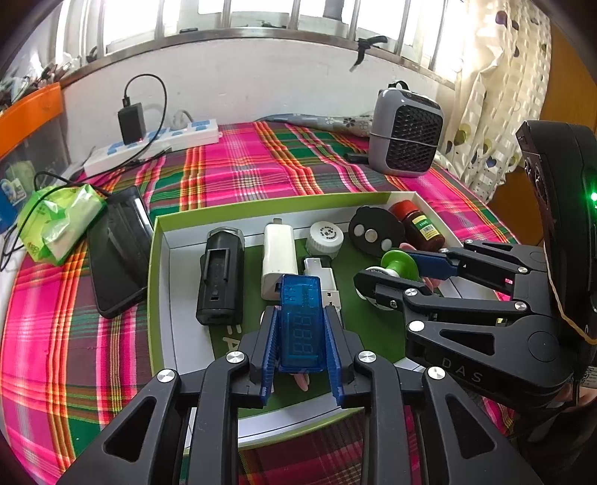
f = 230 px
Operator: What's the camera's distance to point (x=241, y=137) (mm)?
Robot: 361 millimeters or so.
Operator: What's the camera's distance to point (x=229, y=152) (mm)?
Robot: 311 millimeters or so.
Operator: What's the camera's distance to point (x=218, y=77) (mm)?
Robot: 342 millimeters or so.
Operator: What's the camera's distance to point (x=183, y=285) (mm)?
Robot: 146 millimeters or so.
